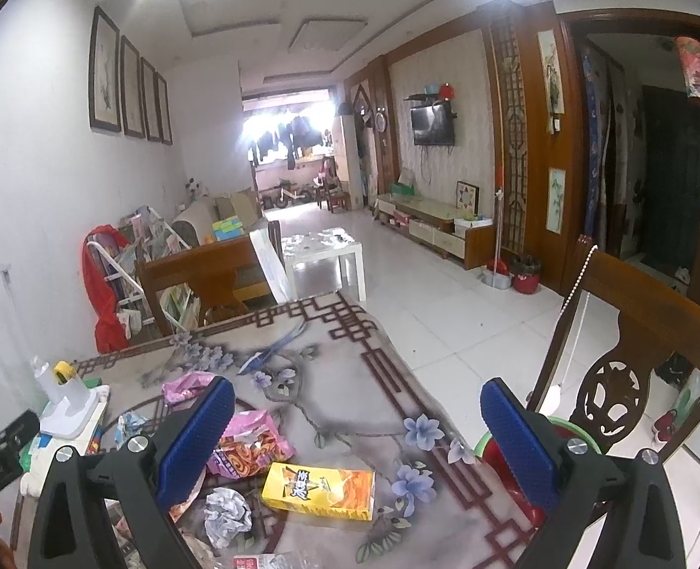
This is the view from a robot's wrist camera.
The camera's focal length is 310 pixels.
What's the camera's distance to the yellow carton located at (319, 490)?
Answer: 0.29 m
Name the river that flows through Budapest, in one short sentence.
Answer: The Danube flows through Budapest.
Out of point (204, 439) and point (542, 132), which one is the farther away?
Answer: point (542, 132)
What distance is point (263, 135) from the camera at?
Answer: 5.03 m
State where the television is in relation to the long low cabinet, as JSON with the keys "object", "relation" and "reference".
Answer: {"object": "television", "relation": "on the wall above", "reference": "long low cabinet"}
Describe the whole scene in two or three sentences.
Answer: A dining table with a floral-patterned cover stands in the foreground, with snack packaging and other clutter on it and wooden chairs around it. Beyond it is a living area with a white tiled floor, a sofa, a small white table and framed pictures on the wall. Clothes hang in front of a bright window at the far end.
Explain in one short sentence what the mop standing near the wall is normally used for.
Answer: It is normally used for cleaning floors.
